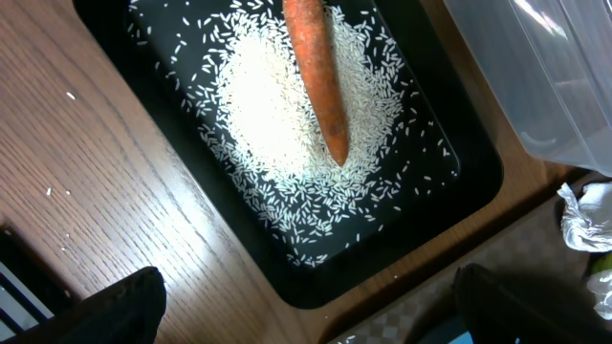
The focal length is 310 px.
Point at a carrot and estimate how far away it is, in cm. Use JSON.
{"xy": [304, 15], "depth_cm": 20.4}
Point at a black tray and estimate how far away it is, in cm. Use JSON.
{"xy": [311, 286], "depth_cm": 25.1}
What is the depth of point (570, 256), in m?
0.278
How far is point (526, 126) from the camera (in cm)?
23.9
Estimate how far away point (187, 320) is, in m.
0.270
